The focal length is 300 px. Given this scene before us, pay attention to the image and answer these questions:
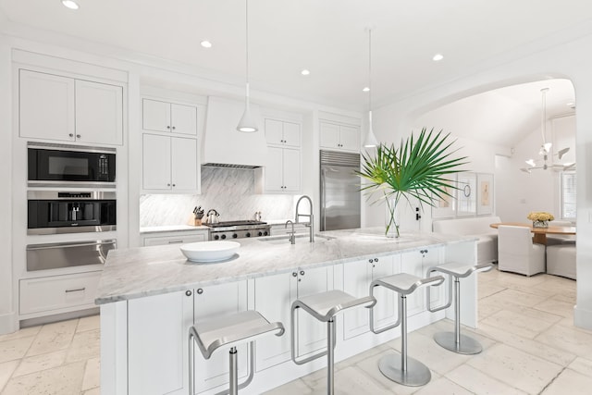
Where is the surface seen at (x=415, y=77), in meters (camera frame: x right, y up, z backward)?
(1.60, 1.60, -3.95)

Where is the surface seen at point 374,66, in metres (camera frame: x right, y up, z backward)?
(0.96, 1.61, -3.63)

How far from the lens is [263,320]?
1501 millimetres

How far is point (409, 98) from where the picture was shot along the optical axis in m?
4.50

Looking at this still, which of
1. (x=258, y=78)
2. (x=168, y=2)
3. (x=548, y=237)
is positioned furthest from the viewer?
(x=548, y=237)

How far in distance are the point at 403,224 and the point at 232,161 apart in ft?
9.36

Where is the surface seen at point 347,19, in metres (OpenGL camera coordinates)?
(0.47, 1.61, -2.68)

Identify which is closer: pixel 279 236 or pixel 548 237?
pixel 279 236

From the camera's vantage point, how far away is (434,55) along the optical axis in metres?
3.36

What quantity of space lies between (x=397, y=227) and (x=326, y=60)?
2120 millimetres

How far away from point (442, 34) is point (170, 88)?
3180mm

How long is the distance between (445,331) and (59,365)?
3.26m

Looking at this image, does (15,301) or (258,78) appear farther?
(258,78)

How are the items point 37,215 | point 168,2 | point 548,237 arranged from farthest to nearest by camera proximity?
point 548,237
point 37,215
point 168,2

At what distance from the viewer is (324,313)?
64.6 inches

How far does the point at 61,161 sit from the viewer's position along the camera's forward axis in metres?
3.00

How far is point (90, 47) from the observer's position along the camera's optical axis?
120 inches

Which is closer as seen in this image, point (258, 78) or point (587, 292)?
point (587, 292)

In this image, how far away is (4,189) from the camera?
2754 millimetres

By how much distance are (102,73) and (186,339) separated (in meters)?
2.96

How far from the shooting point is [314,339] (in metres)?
2.16

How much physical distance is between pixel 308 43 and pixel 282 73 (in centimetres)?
82

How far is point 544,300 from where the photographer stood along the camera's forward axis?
3.59 m
